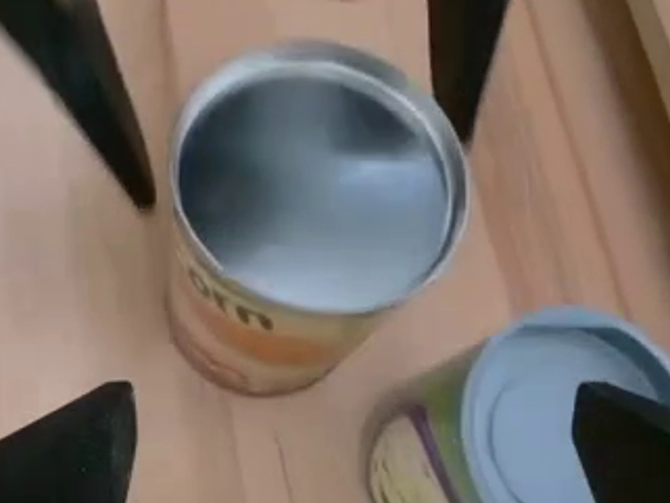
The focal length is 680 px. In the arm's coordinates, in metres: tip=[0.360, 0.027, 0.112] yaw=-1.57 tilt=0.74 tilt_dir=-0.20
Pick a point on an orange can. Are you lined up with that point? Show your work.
Orange can: at (309, 203)
Going straight down, the gripper lands at: (266, 476)
Error right in the image ≈ -0.006 m (measured in the arm's xy plane; from this camera angle, the point appears right of the landing spot)
Error up in the image ≈ 0.044 m
Image right, in the arm's axes = (cos(yaw), sin(yaw)) = (cos(-1.57), sin(-1.57)) = (0.001, -1.000)
Image up, in the arm's axes = (-sin(yaw), cos(yaw)) = (1.000, 0.001)
Move = error right × image right + error up × image up = -0.006 × (0.001, -1.000) + 0.044 × (1.000, 0.001) = (0.044, 0.006) m
Goal = tip + move = (0.360, 0.027) + (0.044, 0.006) = (0.404, 0.033) m
Length of the move = √(0.044² + 0.006²) = 0.044 m
Lined up (within 0.02 m)? 0.044 ≥ 0.02, so no
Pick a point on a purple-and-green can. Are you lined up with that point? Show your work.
Purple-and-green can: at (524, 430)
Going straight down, the gripper lands at: (266, 476)
Error right in the image ≈ 0.054 m
Error up in the image ≈ 0.005 m
Image right, in the arm's axes = (cos(yaw), sin(yaw)) = (cos(-1.57), sin(-1.57)) = (0.001, -1.000)
Image up, in the arm's axes = (-sin(yaw), cos(yaw)) = (1.000, 0.001)
Move = error right × image right + error up × image up = 0.054 × (0.001, -1.000) + 0.005 × (1.000, 0.001) = (0.005, -0.054) m
Goal = tip + move = (0.360, 0.027) + (0.005, -0.054) = (0.365, -0.027) m
Length of the move = √(0.005² + (-0.054)²) = 0.054 m
Lined up (within 0.02 m)? 0.054 ≥ 0.02, so no
